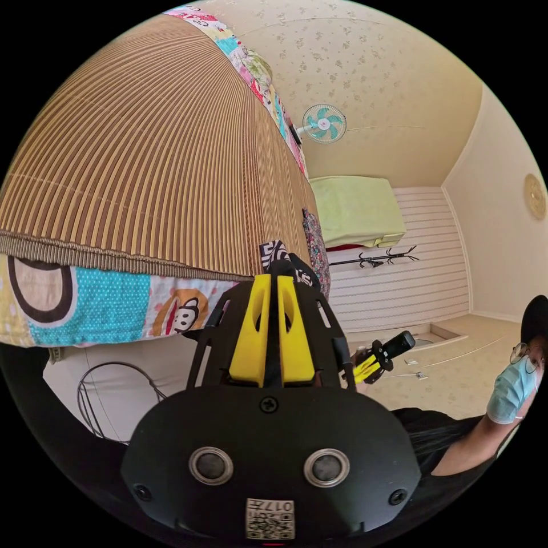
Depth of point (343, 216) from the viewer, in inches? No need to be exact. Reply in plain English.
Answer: Measured from the camera, point (343, 216) is 76in away.
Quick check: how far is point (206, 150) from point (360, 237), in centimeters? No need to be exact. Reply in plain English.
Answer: Measured in 3D, the distance from point (206, 150) to point (360, 237) is 217cm.
